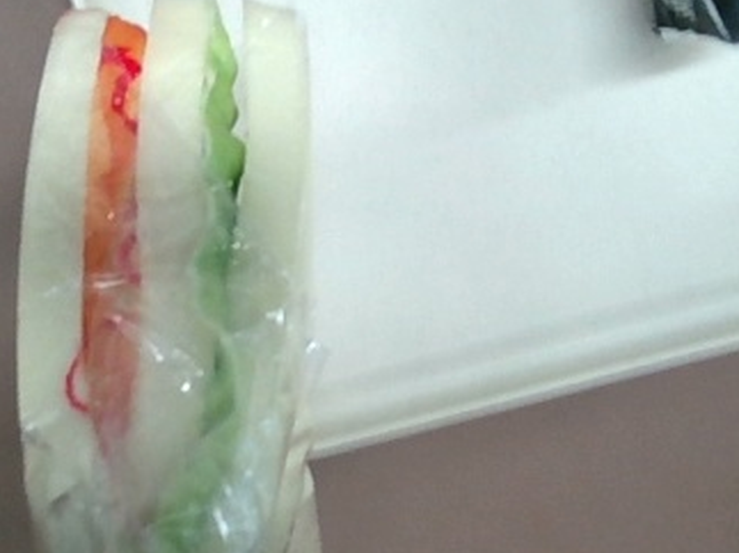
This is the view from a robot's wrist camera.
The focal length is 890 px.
<question>When you look at this photo, can you tell me which of the two, point (312, 261) or the sandwich near (159, 298), is positioned farther away from the camera that took it?
a: point (312, 261)
b: the sandwich near (159, 298)</question>
<answer>a</answer>
<question>What's the front-to-back distance from point (108, 273) to point (371, 263), relative to the camera?
a: 9.6 centimetres
b: 5.4 centimetres
c: 3.0 centimetres
d: 17.3 centimetres</question>
<answer>d</answer>
<question>Could you work out the distance between point (97, 81) and the sandwich near (159, 298)?
a: 2.7 centimetres
b: 4.0 centimetres
c: 6.0 centimetres
d: 1.8 centimetres</question>
<answer>b</answer>
<question>Quick one: depth of point (120, 401)?
a: 25.6 centimetres
b: 52.9 centimetres
c: 12.4 centimetres
d: 109.5 centimetres</question>
<answer>c</answer>
<question>What's the distance to point (339, 174) from the camera position?
a: 14.4 centimetres
b: 29.2 centimetres
c: 20.5 centimetres</question>
<answer>b</answer>
